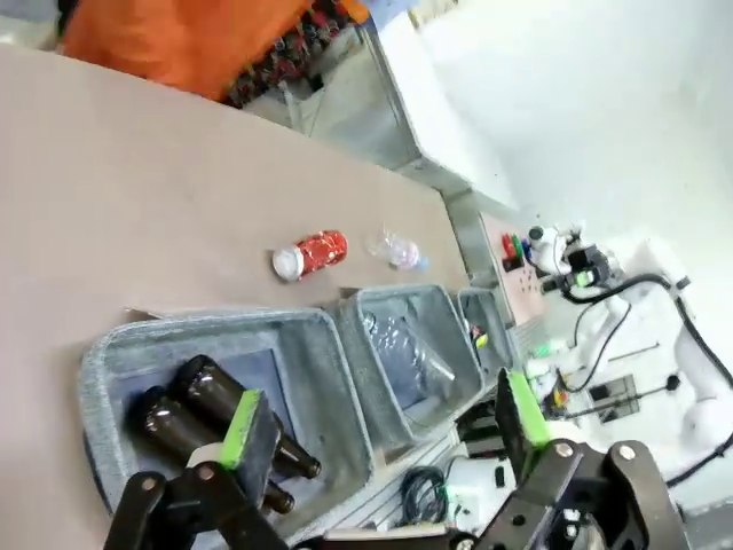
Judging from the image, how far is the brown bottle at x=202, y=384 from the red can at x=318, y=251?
278 millimetres

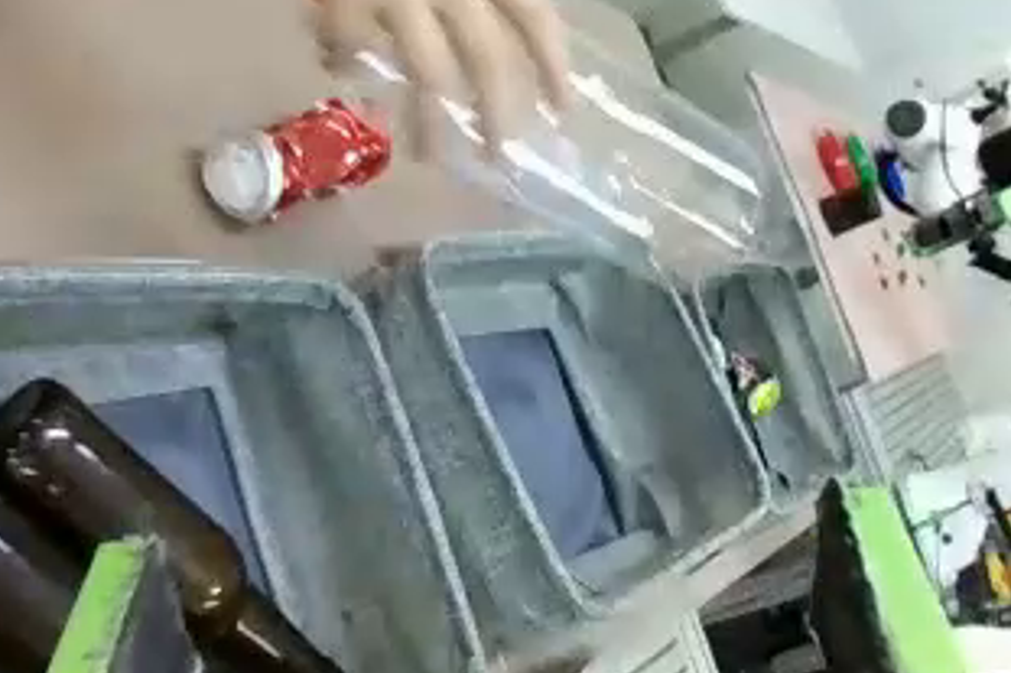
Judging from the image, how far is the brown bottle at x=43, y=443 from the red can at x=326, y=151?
280 millimetres

